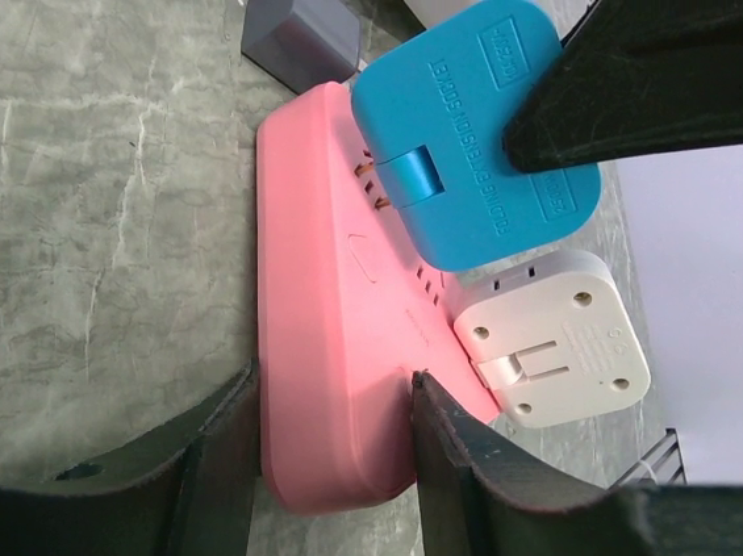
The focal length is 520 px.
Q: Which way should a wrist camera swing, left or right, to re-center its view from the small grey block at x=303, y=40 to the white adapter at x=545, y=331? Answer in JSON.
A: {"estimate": "right"}
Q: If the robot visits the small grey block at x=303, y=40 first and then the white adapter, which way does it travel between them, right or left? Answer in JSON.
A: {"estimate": "right"}
